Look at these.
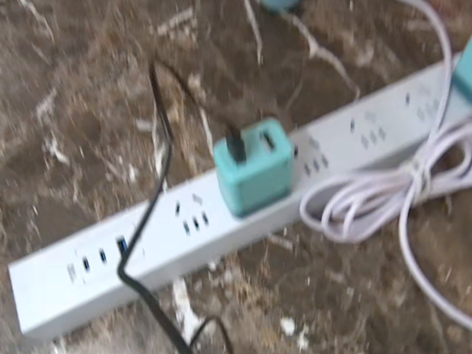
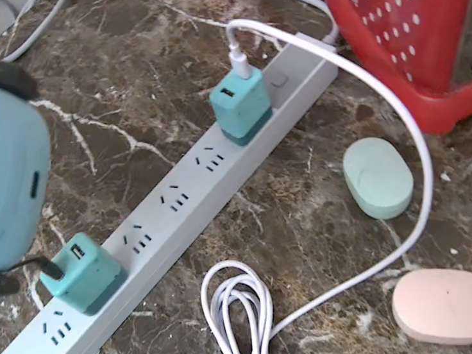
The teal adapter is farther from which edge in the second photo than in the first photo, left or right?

Right

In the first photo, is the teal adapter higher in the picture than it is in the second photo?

Yes

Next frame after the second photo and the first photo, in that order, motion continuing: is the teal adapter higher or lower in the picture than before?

Higher

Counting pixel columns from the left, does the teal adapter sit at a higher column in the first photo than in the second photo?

Yes

